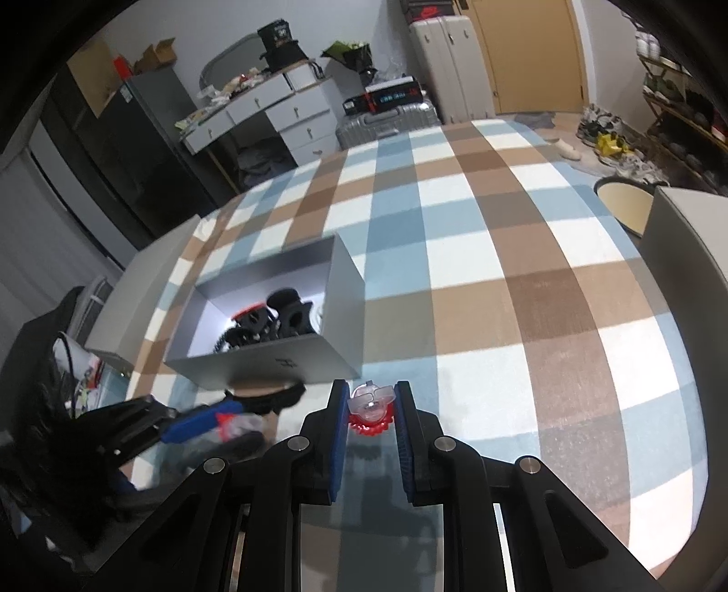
camera to the surface at 458,401 distance pls
Use cm.
It's about 17.3 cm away.
The surface at 320,249 is how far from the camera? Use cm.
That's 22.9 cm.
Estimate how far from the lens the surface at 348,163 is. Use cm.
Estimated at 46.0 cm.
Give me the difference in range between the surface at 390,355 and the surface at 323,536, the first being farther. Use cm.
My estimate is 6.6 cm.
